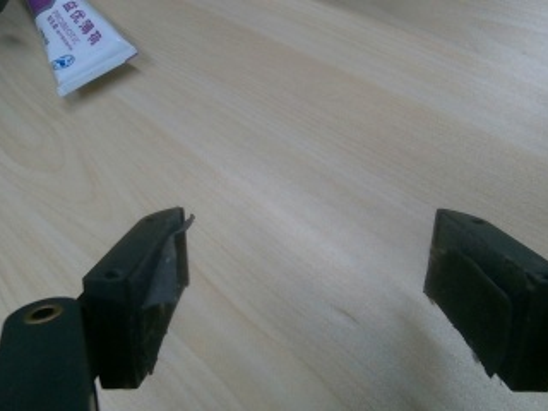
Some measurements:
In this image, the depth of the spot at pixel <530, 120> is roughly 15.6 centimeters.
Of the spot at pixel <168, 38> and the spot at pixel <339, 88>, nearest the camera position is the spot at pixel <339, 88>.
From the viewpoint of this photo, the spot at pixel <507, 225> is 13.5 centimeters away.
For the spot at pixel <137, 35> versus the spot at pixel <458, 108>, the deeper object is the spot at pixel <137, 35>.
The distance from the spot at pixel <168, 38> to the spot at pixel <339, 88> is 11.4 centimeters.
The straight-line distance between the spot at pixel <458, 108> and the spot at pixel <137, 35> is 19.1 centimeters.
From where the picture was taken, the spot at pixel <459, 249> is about 8.2 centimeters away.
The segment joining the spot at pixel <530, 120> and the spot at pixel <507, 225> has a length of 5.3 centimeters.
